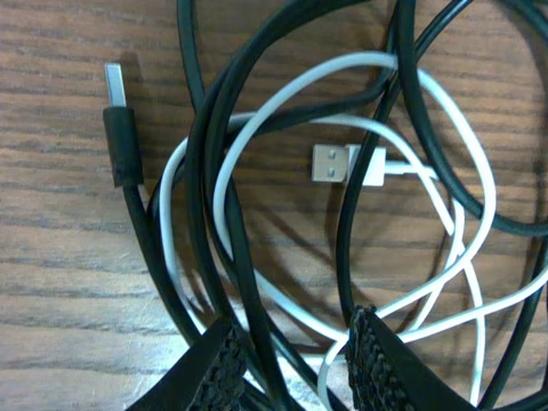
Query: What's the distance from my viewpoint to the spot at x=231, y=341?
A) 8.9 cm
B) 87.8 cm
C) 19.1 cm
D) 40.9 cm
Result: A
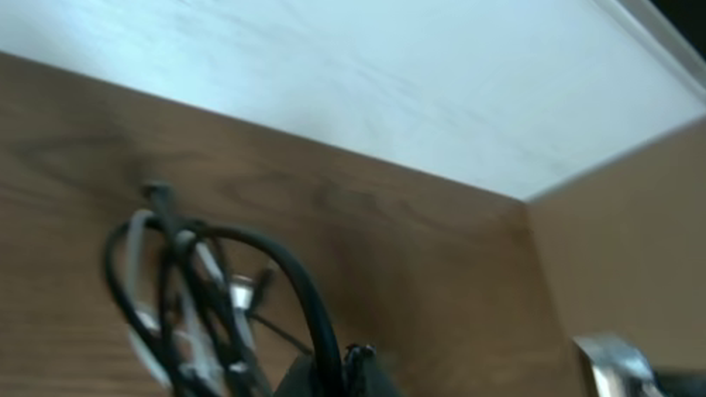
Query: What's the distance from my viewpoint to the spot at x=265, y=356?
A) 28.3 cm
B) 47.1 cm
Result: B
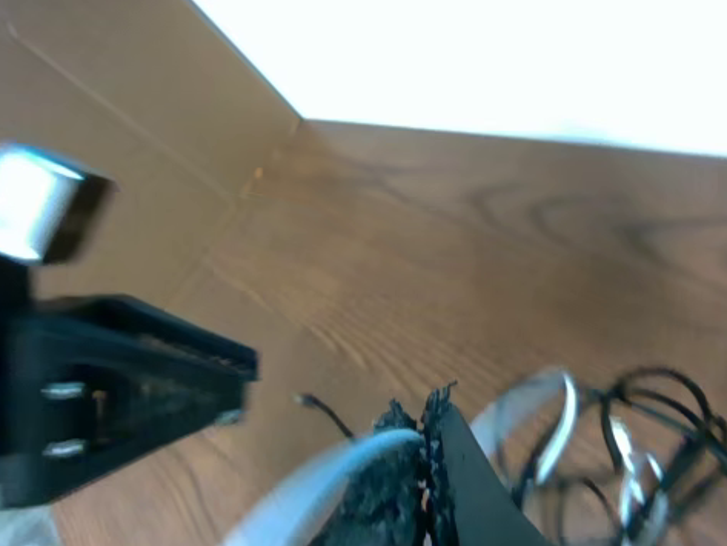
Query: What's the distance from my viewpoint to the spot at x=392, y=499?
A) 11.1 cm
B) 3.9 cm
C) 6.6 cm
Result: C
